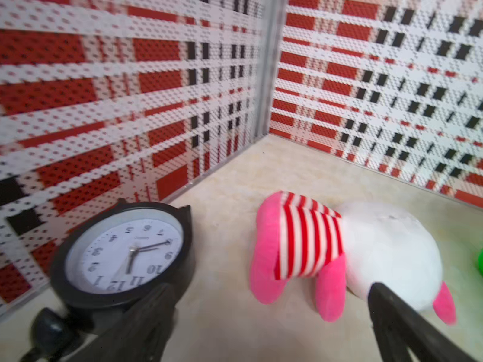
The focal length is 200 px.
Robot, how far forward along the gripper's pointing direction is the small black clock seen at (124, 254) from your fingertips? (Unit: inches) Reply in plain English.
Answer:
The forward distance from the fingertips along the gripper's axis to the small black clock seen at (124, 254) is 2.9 inches.
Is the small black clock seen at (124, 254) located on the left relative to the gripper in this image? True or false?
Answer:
True
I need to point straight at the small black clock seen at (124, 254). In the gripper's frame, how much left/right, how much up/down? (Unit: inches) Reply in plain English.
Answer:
To line the gripper up with the small black clock seen at (124, 254) in its own frame, it should move 5.2 inches to the left and 2.0 inches down.
